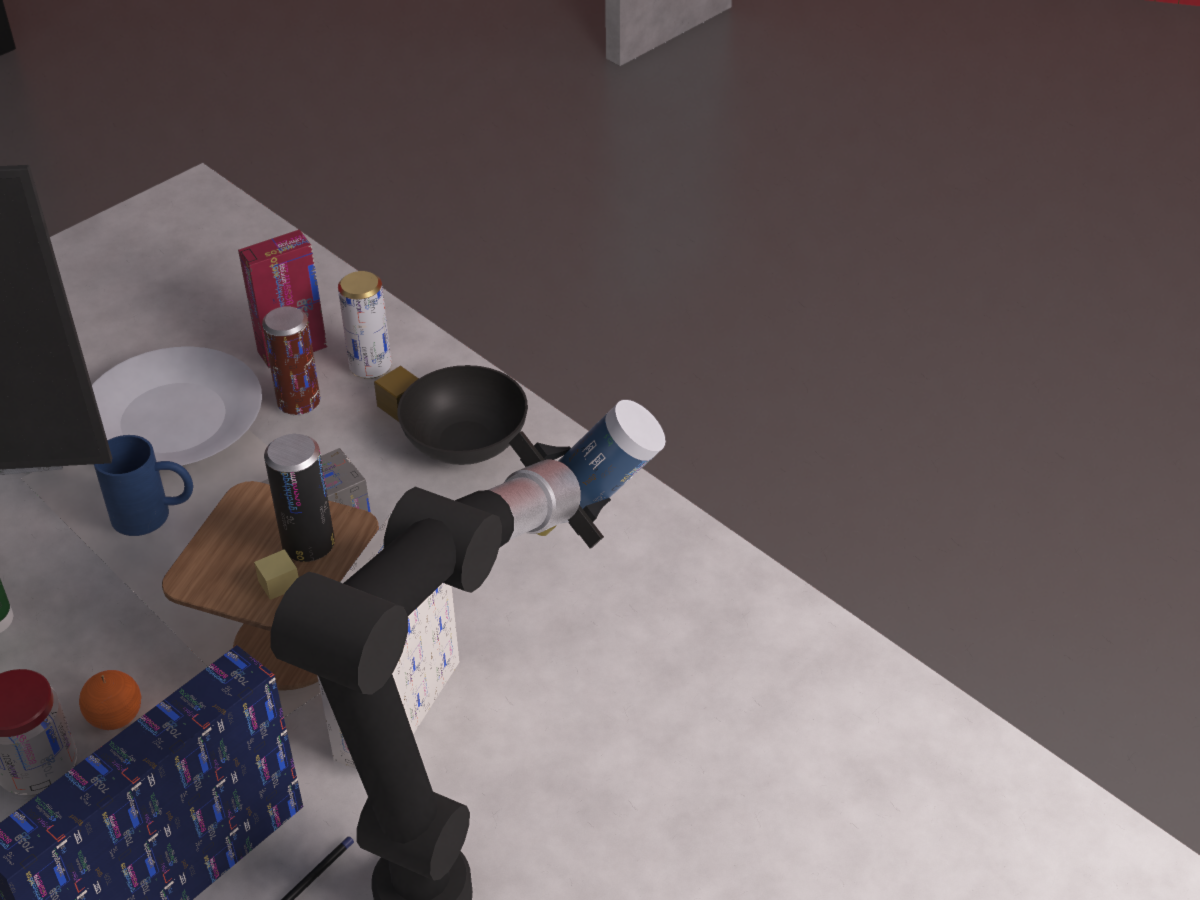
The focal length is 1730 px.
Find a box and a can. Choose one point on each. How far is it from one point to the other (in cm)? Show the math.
Box: at (282, 284), depth ≈ 210.7 cm
Can: at (365, 324), depth ≈ 209.6 cm
Offset in the image plane ≈ 11.4 cm
Depth offset = 210.7 − 209.6 = 1.1 cm
Total distance = √(offset in the image plane² + depth offset²) = √(11.4² + 1.1²) = 11.5 cm
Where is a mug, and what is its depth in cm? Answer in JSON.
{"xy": [137, 486], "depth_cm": 191.9}
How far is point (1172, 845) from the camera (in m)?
1.657
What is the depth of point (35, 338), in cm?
174.1
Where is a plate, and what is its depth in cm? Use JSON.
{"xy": [180, 401], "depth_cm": 212.6}
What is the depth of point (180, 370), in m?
2.159
